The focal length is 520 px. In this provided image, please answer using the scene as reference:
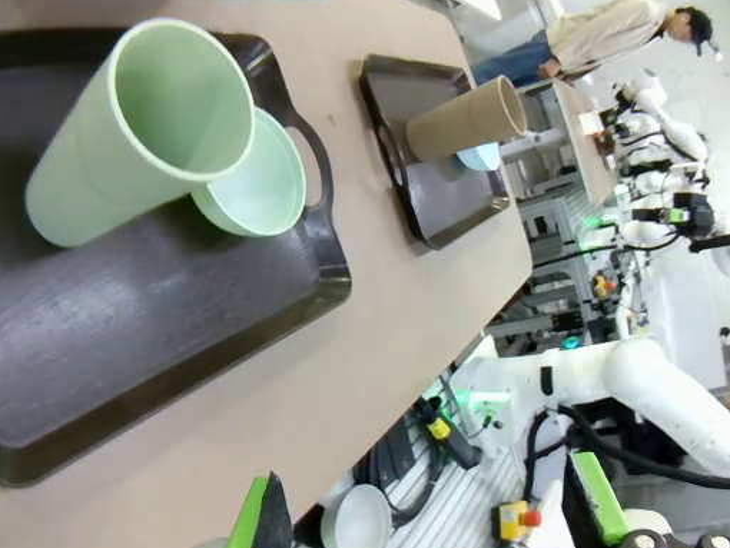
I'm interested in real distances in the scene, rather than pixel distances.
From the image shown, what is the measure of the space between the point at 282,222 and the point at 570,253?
6.883 ft

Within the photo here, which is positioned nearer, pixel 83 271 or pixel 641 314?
pixel 83 271

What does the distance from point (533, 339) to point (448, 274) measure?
2.853 m

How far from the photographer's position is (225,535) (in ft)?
1.229

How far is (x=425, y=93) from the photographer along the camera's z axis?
837mm

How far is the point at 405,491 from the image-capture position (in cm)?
80.5

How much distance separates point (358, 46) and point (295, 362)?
0.464 meters

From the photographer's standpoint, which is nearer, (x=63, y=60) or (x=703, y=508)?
(x=63, y=60)

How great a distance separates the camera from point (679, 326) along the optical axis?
2.193 meters

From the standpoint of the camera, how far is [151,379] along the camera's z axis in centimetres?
35.3

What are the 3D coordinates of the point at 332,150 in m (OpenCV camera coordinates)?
(-0.038, -0.145, 0.600)

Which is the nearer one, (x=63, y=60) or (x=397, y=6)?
(x=63, y=60)

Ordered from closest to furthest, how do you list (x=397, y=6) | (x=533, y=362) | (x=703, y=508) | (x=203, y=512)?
(x=203, y=512)
(x=397, y=6)
(x=533, y=362)
(x=703, y=508)

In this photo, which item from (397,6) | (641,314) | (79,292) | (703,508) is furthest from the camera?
(703,508)

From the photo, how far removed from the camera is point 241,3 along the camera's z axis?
0.517 metres

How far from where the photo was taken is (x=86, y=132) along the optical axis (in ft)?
0.701

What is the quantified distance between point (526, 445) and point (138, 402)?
112.9 cm

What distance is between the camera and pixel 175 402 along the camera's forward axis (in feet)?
1.222

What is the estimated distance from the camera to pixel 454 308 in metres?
0.762

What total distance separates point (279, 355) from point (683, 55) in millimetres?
4497

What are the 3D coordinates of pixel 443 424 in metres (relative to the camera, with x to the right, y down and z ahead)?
(0.133, 0.257, 0.860)

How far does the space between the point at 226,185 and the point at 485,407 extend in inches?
29.41

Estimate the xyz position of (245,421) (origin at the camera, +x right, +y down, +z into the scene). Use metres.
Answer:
(-0.102, 0.124, 0.421)
